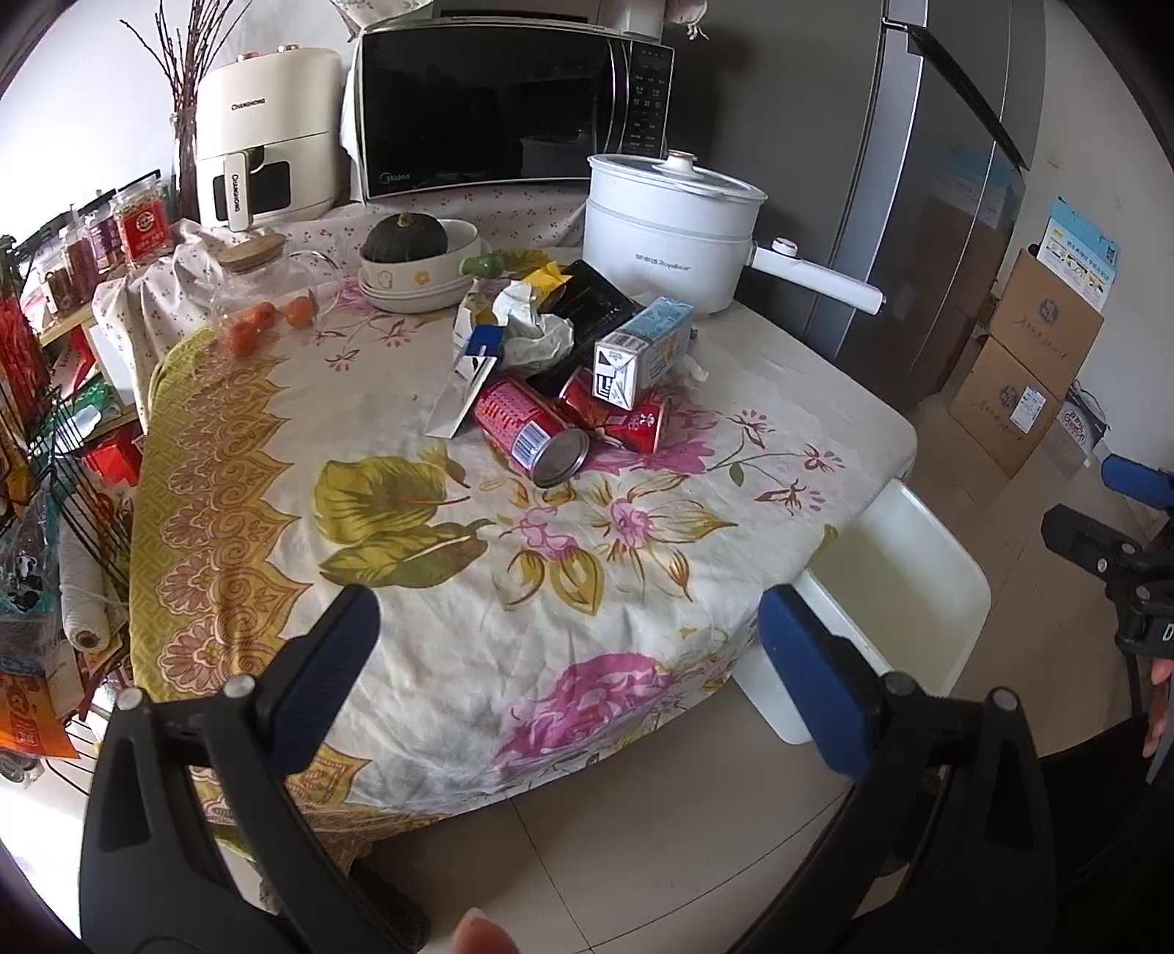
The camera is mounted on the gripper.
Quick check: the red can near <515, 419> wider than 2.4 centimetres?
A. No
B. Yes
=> B
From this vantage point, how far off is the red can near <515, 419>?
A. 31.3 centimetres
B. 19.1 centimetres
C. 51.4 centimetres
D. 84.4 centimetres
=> A
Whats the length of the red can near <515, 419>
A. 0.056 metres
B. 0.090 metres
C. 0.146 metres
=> B
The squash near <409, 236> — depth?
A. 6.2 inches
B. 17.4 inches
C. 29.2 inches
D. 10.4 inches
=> B
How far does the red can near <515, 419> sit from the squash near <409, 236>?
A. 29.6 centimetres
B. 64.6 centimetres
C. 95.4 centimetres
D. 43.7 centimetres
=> A
